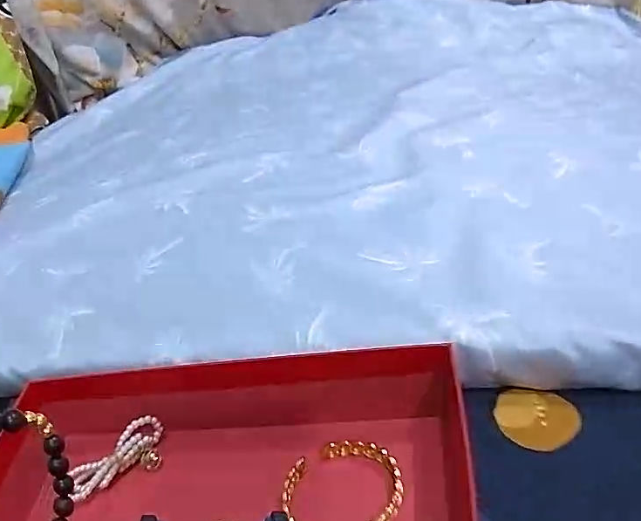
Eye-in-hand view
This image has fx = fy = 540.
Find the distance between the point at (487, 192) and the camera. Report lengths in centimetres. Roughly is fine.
I'd estimate 40 cm.
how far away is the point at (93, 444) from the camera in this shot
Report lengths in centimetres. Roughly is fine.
Looks like 29 cm.
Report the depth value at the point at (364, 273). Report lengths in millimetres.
Approximately 330 mm.
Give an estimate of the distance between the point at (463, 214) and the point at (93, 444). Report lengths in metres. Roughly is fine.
Roughly 0.29 m in a straight line.
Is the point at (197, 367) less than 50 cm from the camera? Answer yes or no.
Yes
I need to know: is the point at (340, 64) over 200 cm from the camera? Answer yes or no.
No
